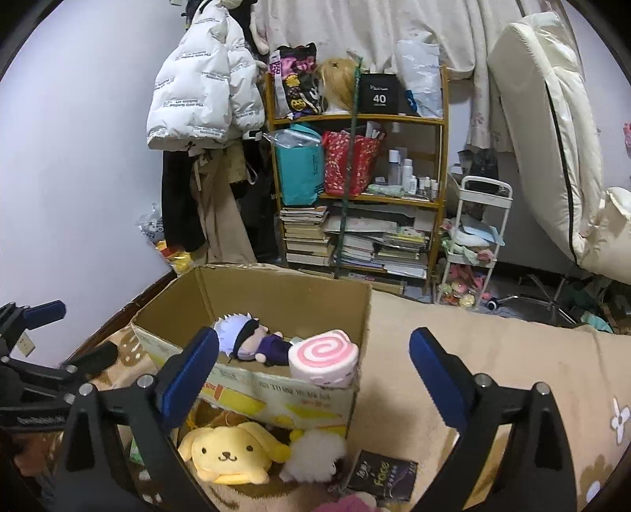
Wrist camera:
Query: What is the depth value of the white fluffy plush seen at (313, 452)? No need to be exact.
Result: Approximately 0.16 m
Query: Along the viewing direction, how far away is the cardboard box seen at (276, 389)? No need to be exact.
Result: Approximately 0.17 m
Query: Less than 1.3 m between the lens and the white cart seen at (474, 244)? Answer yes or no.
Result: Yes
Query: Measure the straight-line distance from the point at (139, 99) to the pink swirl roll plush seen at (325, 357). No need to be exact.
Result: Approximately 1.32 m
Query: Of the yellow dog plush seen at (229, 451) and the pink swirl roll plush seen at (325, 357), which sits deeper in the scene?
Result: The pink swirl roll plush
